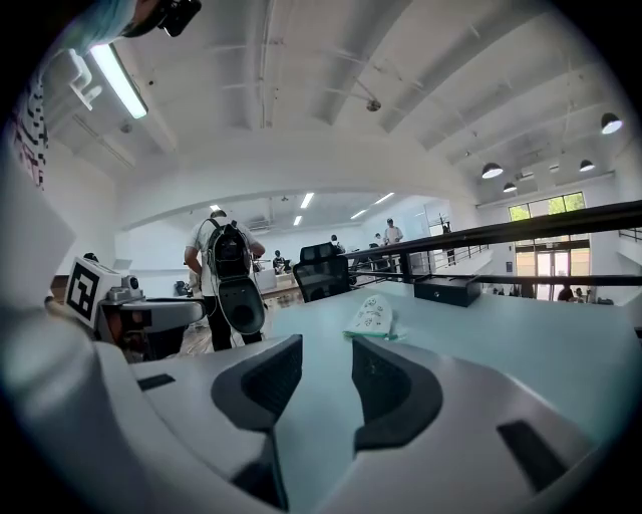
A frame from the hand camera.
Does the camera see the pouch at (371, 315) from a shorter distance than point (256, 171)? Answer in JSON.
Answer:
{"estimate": true}
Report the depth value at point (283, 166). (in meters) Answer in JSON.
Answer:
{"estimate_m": 2.224}
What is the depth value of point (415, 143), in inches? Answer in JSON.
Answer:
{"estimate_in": 126.0}
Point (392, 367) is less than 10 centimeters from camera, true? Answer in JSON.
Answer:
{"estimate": true}
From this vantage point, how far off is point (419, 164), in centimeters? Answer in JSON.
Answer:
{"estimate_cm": 325.0}
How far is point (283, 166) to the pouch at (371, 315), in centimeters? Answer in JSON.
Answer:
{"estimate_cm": 259.7}
